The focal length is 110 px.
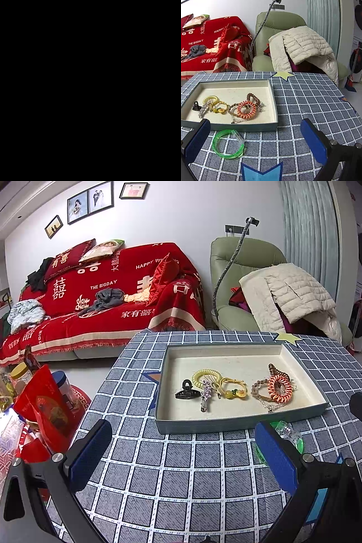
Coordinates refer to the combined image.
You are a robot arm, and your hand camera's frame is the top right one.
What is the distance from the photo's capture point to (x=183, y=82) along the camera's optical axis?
3.439 ft

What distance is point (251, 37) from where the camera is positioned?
1.492 meters

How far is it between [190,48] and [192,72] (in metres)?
0.470

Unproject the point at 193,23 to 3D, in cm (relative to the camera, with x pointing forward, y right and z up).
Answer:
(112.4, -120.5, 110.9)

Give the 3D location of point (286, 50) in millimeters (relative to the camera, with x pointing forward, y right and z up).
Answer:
(717, 117, 285)

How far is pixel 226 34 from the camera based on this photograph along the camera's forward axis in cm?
98.7

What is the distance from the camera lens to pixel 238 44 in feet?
3.094

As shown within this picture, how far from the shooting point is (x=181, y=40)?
1.221 meters

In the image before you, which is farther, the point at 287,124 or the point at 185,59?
the point at 185,59

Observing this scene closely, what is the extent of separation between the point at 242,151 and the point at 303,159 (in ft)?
0.451

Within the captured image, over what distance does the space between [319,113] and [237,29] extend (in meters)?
1.571

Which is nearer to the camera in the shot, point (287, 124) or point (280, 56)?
point (287, 124)

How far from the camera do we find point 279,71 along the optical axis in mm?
715

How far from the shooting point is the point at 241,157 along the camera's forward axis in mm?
191

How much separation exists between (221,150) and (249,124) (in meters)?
0.091

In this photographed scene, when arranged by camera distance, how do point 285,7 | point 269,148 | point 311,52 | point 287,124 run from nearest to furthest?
1. point 269,148
2. point 287,124
3. point 311,52
4. point 285,7

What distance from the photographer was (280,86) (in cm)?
43.7
